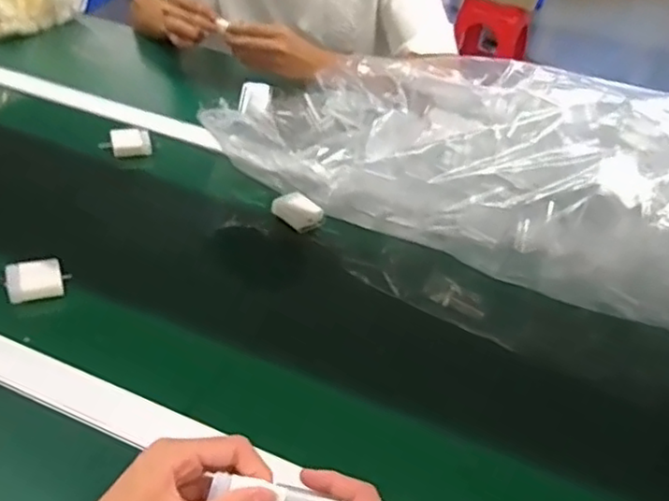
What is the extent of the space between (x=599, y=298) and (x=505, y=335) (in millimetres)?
115

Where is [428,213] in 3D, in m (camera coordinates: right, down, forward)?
(0.102, -0.038, 0.703)

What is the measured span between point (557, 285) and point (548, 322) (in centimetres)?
5.6

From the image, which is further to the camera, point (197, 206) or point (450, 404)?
point (197, 206)

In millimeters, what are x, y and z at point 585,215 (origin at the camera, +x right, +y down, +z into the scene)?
(249, -33, 646)

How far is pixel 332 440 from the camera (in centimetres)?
74.7

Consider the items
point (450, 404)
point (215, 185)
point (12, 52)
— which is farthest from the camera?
point (12, 52)

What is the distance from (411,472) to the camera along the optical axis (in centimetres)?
71.3

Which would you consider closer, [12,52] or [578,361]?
[578,361]

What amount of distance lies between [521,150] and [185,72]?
2.406 ft

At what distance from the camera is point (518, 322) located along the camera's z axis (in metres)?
0.724

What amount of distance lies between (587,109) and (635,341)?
261 mm

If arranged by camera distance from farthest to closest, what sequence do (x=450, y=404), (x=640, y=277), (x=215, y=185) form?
(x=215, y=185) → (x=450, y=404) → (x=640, y=277)

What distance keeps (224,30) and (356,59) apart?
0.206 metres

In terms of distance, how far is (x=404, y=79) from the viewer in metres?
0.929

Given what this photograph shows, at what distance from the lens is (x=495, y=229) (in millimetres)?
707

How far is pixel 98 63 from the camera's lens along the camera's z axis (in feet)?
3.978

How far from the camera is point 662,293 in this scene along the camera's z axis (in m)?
0.621

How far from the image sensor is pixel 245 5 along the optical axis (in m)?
1.182

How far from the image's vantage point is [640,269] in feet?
2.057

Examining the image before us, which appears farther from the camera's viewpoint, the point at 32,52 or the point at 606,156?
the point at 32,52

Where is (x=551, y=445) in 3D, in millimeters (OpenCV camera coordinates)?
(234, 210, 674)

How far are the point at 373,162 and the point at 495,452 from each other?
0.352 metres
